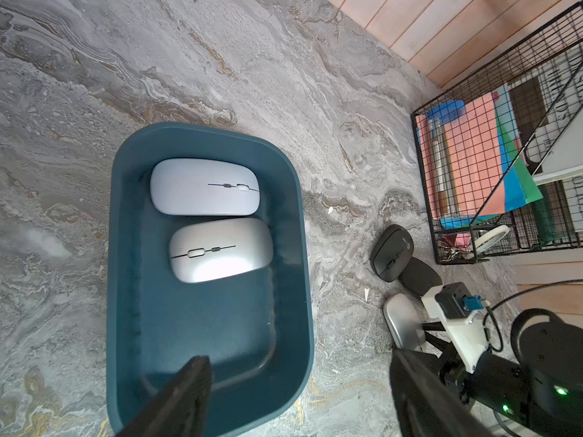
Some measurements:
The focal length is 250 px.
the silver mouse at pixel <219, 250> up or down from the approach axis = down
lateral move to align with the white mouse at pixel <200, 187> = left: 10.3 centimetres
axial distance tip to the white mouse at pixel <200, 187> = 17.9 centimetres
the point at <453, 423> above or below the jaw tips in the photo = below
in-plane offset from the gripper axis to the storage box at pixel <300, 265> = left: 0.1 centimetres, then down: 6.6 centimetres
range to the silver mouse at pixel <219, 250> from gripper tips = 17.8 centimetres
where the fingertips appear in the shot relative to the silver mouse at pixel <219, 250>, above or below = below
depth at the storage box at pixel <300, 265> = 25.9 centimetres
